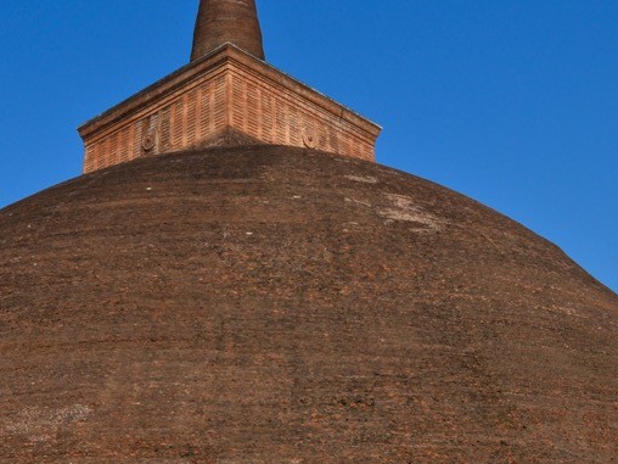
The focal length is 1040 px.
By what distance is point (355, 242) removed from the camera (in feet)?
58.3

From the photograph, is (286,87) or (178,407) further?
(286,87)

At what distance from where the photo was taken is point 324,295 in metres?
16.5

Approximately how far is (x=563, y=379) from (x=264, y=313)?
15.9 ft

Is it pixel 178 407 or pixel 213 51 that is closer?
pixel 178 407

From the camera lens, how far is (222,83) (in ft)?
83.4

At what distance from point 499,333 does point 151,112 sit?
42.5 feet

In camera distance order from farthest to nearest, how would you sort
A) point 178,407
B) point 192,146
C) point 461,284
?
point 192,146 → point 461,284 → point 178,407

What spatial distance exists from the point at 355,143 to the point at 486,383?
43.5ft

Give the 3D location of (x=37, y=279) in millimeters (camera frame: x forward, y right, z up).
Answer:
(17112, -4532, -784)

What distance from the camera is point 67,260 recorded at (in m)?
17.4

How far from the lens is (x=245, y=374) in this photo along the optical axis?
594 inches

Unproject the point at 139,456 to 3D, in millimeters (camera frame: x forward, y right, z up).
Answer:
(14097, -2351, -3095)

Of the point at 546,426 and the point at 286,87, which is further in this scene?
the point at 286,87

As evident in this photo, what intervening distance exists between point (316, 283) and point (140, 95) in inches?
466

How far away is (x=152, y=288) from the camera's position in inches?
647

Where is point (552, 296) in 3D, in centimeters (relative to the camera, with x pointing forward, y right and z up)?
(1856, 426, -115)

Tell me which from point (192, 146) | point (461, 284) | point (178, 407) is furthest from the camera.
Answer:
point (192, 146)

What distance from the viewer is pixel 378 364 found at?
15580 millimetres

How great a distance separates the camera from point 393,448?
47.9ft

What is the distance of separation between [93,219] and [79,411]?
185 inches

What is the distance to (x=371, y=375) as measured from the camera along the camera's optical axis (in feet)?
50.5

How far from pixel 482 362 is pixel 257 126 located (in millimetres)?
11044
